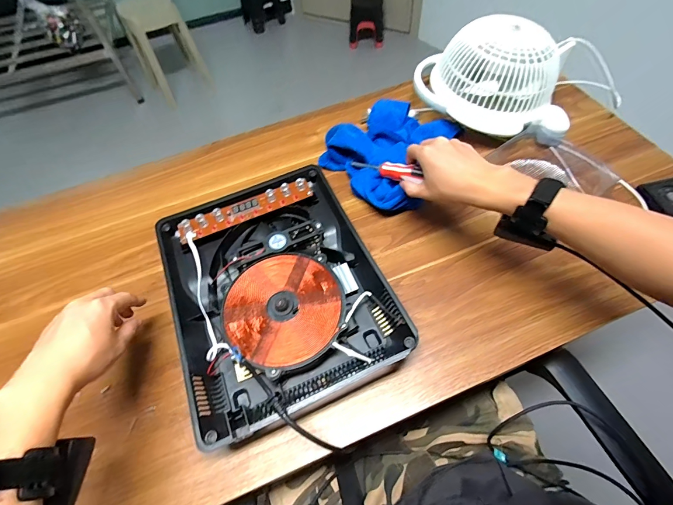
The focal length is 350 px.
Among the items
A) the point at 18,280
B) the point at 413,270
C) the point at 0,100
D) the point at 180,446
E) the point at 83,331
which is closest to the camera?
the point at 83,331

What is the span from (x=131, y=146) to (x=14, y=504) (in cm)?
231.9

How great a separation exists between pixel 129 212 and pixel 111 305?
1.057 feet

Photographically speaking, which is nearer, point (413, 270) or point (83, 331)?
point (83, 331)

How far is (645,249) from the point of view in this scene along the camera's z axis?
0.326 m

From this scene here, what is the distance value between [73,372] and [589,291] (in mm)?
622

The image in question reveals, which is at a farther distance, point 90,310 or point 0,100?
point 0,100

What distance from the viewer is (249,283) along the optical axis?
1.551ft

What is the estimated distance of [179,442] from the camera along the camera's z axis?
0.431 m

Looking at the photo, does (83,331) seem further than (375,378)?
No

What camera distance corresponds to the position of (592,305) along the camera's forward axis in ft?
1.576

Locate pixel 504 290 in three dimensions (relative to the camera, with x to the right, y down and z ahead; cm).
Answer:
(24.1, 5.4, 50.0)

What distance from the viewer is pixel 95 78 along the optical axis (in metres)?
1.980

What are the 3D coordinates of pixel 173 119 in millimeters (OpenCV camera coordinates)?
(-976, -794, 2079)

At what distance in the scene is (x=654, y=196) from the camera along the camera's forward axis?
570 millimetres

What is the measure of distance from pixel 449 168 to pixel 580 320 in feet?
0.903

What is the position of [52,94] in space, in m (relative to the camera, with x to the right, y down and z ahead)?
(-1.617, -0.896, 1.979)

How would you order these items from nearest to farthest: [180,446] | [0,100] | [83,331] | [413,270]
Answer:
[83,331] → [180,446] → [413,270] → [0,100]

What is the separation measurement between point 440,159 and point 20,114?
255.7 centimetres

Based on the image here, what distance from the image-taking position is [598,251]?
1.176 feet

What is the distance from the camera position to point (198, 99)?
6.887 feet

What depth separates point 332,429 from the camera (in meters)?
0.428

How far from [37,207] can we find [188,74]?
1690 millimetres
